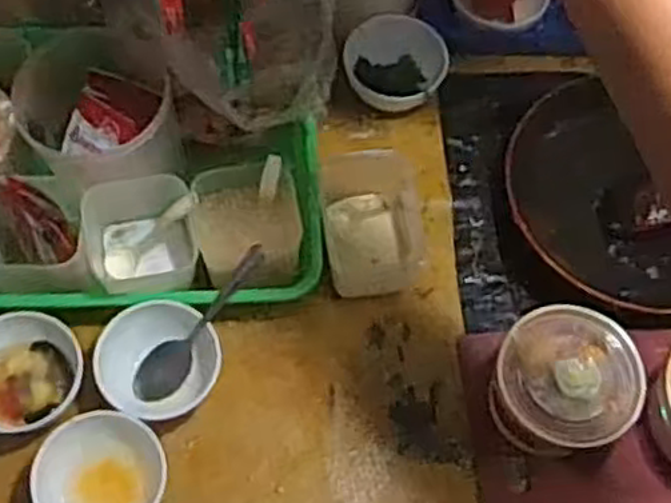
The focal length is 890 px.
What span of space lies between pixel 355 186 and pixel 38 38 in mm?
286

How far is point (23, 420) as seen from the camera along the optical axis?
2.227 feet

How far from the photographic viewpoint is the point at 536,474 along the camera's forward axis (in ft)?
2.316

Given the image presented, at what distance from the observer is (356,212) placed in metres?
0.765

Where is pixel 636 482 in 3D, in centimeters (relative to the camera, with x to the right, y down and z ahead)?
(23.5, 18.0, 69.0)

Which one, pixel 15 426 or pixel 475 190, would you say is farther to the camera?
pixel 475 190

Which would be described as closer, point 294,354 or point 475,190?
point 294,354

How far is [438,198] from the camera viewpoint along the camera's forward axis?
0.801m

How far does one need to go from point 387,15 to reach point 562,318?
0.327m

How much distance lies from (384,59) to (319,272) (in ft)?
0.762

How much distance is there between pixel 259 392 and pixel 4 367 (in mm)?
198

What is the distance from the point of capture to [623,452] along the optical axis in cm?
69.9

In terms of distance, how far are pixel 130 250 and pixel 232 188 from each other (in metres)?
0.106

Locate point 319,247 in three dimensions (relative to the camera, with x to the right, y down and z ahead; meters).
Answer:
(-0.013, -0.003, 0.715)

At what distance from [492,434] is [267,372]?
189mm

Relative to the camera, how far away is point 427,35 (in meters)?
0.816

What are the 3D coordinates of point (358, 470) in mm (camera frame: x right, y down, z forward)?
(18, 171, 695)

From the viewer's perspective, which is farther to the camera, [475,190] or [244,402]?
[475,190]

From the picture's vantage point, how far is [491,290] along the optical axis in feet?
2.502

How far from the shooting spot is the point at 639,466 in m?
0.693

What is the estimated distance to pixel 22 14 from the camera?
0.754 m
